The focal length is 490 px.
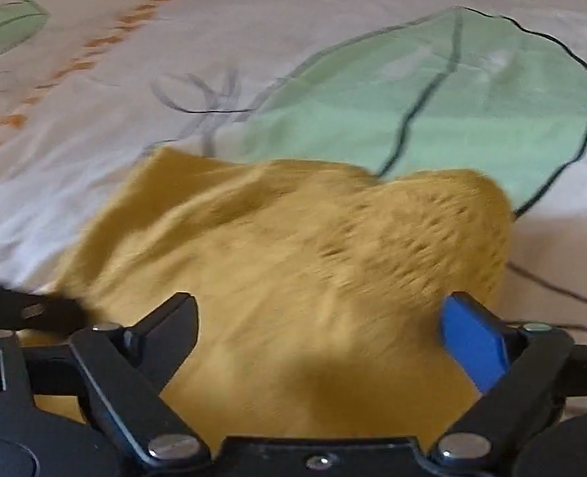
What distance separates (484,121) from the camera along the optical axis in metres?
0.246

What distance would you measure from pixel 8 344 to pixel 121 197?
0.564 ft

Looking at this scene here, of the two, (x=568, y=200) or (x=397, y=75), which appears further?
(x=397, y=75)

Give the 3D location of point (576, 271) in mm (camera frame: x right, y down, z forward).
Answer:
(112, 15, 173)

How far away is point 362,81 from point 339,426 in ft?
0.780

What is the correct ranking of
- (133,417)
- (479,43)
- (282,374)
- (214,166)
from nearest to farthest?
1. (133,417)
2. (282,374)
3. (214,166)
4. (479,43)

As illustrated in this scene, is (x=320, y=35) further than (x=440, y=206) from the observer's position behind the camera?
Yes

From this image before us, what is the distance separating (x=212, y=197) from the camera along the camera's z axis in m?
0.234

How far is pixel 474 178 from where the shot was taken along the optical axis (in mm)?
181

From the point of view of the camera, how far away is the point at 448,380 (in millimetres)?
145

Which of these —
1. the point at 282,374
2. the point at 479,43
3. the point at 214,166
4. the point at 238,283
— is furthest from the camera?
the point at 479,43

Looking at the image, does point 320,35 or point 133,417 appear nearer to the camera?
point 133,417

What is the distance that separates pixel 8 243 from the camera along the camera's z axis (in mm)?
296

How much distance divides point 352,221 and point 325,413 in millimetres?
75

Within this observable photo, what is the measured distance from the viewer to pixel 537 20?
30.9 cm

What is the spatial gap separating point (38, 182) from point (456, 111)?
0.984 ft

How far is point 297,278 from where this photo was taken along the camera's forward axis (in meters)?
0.180

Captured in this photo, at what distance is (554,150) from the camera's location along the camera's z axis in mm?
217

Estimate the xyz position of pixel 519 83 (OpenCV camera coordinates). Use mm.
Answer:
(135, -91, 262)

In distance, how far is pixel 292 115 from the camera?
308mm

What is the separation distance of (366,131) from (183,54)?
0.241 m

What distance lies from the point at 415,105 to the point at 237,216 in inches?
5.11

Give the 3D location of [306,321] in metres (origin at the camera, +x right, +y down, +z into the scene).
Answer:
(0.004, 0.028, 0.166)
